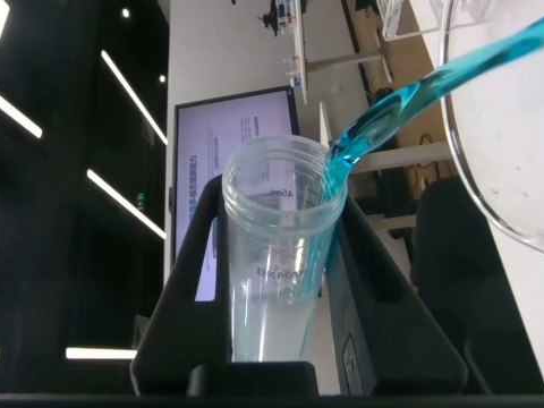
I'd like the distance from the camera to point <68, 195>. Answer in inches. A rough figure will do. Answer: 163 in
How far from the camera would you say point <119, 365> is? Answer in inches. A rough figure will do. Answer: 183 in
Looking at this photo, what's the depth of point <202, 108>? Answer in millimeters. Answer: 3484 mm
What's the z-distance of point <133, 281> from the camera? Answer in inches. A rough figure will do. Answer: 196 in
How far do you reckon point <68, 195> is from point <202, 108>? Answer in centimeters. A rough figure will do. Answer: 202 cm
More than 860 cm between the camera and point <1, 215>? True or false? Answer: false
